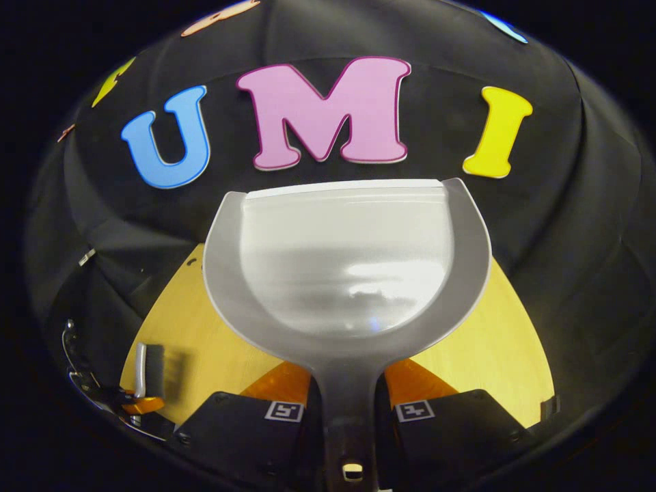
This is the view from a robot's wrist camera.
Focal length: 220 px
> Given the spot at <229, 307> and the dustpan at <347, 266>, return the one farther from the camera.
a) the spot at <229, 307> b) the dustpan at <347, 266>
b
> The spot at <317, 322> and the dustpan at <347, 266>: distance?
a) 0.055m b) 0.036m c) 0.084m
a
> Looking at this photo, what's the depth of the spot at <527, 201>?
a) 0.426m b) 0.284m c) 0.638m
a
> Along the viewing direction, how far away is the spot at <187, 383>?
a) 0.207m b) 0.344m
b
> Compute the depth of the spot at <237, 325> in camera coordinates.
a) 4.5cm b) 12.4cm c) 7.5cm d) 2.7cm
b
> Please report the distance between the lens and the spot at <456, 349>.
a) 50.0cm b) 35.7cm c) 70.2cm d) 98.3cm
b
